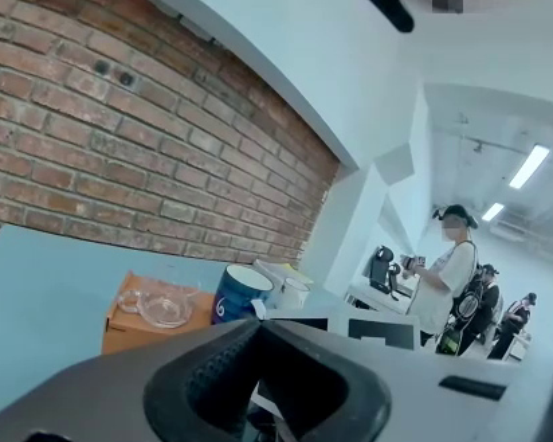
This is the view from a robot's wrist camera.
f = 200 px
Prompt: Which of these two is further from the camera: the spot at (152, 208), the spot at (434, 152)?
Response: spot at (434, 152)

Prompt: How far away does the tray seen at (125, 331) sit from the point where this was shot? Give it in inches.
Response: 7.0

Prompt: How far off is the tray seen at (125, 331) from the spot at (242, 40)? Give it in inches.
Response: 26.3

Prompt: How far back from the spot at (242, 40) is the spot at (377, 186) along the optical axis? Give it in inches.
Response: 29.3

